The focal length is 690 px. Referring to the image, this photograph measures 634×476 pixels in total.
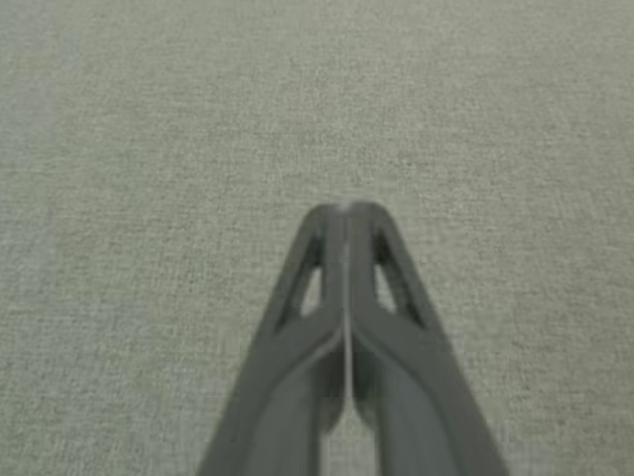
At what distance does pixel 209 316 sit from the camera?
204 mm

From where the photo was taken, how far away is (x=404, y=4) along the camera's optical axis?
1.096 ft

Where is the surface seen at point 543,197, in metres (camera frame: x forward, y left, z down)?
(0.232, -0.075, -0.014)

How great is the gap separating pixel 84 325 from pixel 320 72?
141 mm

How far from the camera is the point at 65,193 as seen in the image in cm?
23.6

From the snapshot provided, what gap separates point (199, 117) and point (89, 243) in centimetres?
6.8

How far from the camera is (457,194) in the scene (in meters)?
0.233

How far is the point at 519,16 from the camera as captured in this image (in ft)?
1.067

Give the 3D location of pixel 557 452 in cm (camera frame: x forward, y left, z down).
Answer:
(17.9, -5.9, 5.2)

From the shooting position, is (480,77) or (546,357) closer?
(546,357)

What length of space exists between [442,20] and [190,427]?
8.69 inches

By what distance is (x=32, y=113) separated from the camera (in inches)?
10.53

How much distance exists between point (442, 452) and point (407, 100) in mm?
217

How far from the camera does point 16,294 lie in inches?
8.20

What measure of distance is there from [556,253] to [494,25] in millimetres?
143

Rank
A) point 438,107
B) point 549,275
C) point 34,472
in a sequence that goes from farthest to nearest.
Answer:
point 438,107, point 549,275, point 34,472

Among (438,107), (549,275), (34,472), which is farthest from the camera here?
(438,107)

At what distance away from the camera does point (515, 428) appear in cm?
18.3

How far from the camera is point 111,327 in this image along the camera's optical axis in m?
0.202

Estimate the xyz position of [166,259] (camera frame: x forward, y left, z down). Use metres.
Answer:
(0.216, 0.047, 0.006)

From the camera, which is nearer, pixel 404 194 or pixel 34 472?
pixel 34 472

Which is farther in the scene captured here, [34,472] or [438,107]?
[438,107]

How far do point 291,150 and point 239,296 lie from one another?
6.4 centimetres
